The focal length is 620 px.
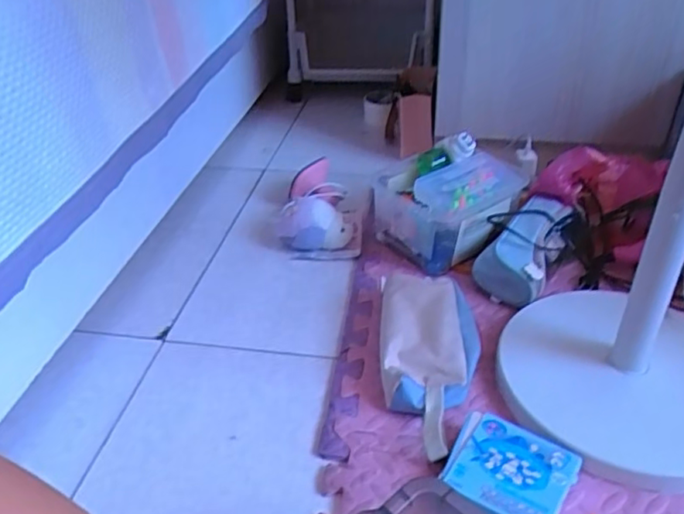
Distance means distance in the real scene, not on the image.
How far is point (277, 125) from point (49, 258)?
0.879m

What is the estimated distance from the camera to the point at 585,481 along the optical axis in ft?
2.031

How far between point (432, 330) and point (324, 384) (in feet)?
0.480

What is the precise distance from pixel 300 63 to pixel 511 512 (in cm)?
125.3

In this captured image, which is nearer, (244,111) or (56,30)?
(56,30)

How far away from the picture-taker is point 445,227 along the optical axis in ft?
2.871

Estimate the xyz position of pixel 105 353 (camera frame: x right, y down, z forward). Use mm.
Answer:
(-317, 129, 826)

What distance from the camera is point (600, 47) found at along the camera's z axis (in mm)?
1055

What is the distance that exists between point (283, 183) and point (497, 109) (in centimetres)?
43.3

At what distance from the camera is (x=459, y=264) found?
0.918 metres

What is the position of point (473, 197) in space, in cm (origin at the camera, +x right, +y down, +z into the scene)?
(19.1, -8.7, 89.8)

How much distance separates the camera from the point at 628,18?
1010 mm

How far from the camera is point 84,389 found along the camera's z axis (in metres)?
0.769

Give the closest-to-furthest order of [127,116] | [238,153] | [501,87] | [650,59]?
[127,116]
[650,59]
[501,87]
[238,153]

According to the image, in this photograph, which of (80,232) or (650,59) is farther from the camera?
(650,59)

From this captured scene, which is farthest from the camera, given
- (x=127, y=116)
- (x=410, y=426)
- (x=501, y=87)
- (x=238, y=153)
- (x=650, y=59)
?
(x=238, y=153)

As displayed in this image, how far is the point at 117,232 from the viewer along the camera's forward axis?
858mm

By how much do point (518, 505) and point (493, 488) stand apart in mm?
26

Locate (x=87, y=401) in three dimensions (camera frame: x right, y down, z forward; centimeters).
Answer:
(-31.1, 17.6, 75.3)

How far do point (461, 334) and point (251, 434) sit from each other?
274mm

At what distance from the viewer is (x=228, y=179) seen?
49.65 inches

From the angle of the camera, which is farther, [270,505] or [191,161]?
[191,161]

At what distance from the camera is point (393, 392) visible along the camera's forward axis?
0.681 meters
